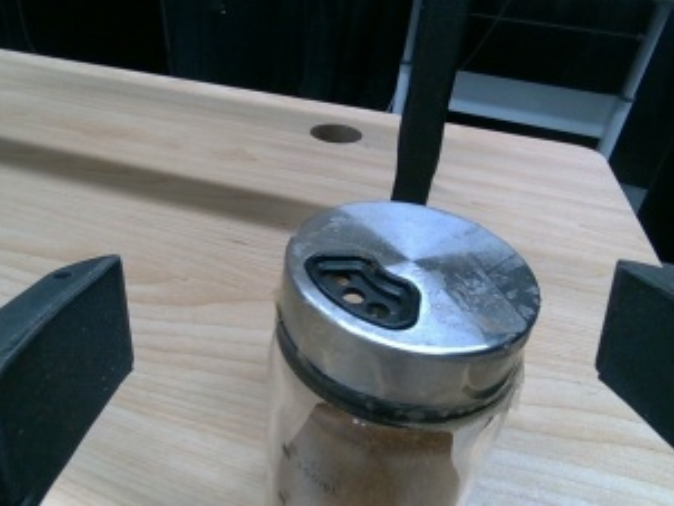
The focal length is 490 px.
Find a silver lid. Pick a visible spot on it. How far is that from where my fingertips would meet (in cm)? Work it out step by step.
Where the fingertips would meet: at (356, 266), depth ≈ 11.2 cm
Silver lid: at (409, 290), depth ≈ 9.6 cm
Ahead = object depth - fingertip depth = 9.6 - 11.2 = -1.6 cm
Right of the fingertips ≈ 0.9 cm
Down from the fingertips ≈ 0.4 cm
Total distance = √(ahead² + right² + down²) = √((-1.6)² + 0.9² + 0.4²) = 1.9 cm
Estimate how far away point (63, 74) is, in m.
0.551
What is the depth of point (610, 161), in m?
1.714
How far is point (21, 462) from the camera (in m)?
0.061
